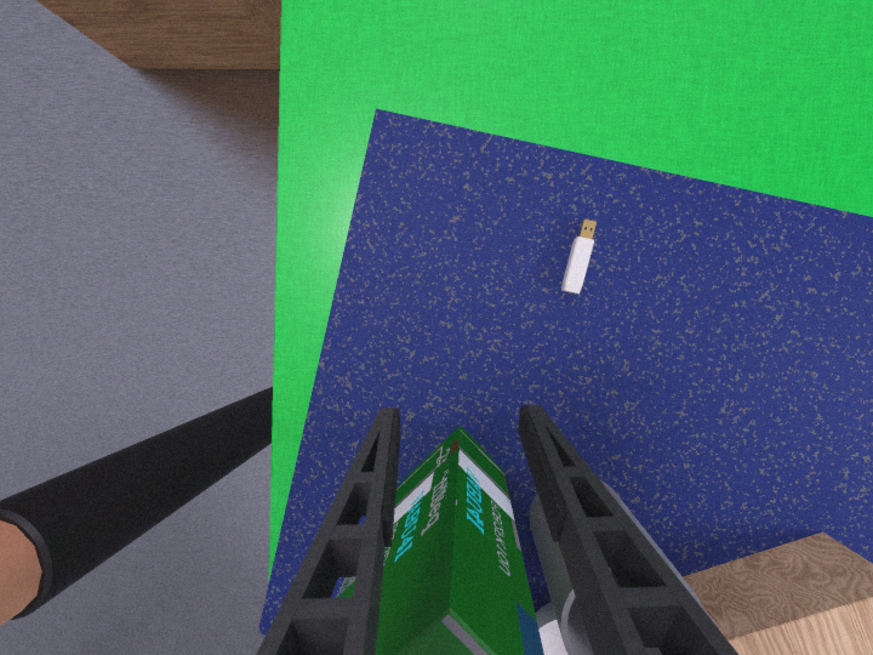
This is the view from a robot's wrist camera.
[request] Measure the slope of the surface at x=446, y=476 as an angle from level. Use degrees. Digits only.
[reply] 90
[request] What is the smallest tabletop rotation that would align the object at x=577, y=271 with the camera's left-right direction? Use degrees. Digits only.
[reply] 77
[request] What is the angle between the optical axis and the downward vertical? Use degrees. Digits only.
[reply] 6
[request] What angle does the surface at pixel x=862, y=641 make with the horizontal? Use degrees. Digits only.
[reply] 0
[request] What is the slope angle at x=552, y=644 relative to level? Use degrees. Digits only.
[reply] 0
